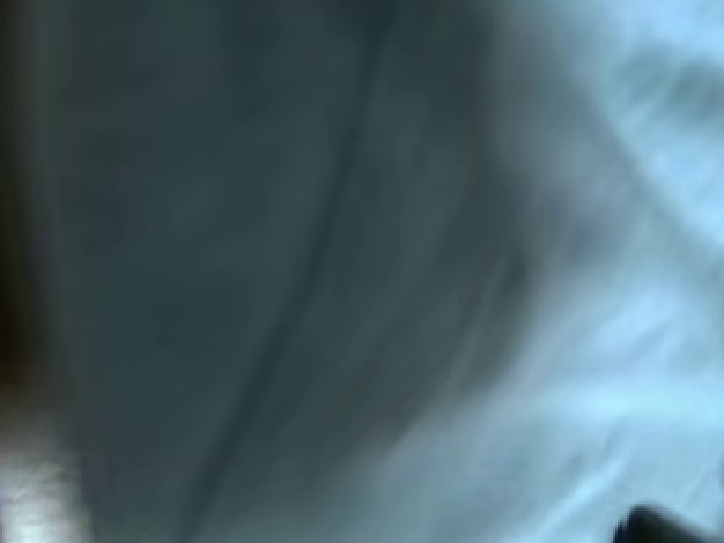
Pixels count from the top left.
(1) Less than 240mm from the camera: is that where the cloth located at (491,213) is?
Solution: yes
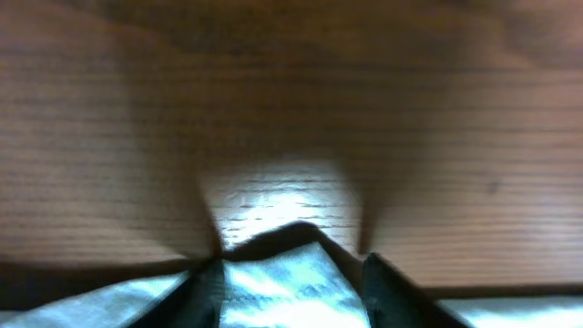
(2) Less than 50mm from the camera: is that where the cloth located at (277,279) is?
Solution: no
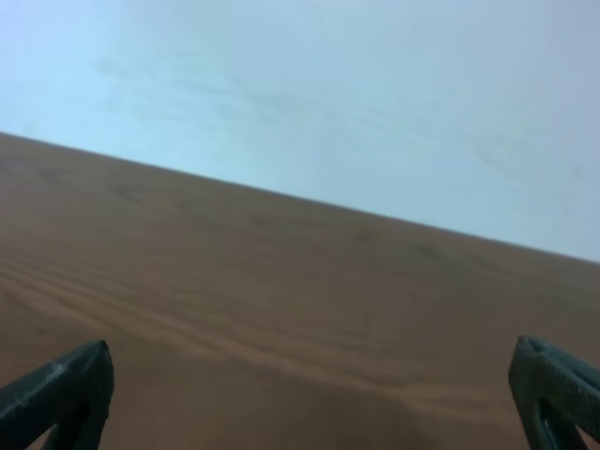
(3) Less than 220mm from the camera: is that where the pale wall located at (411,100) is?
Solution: no
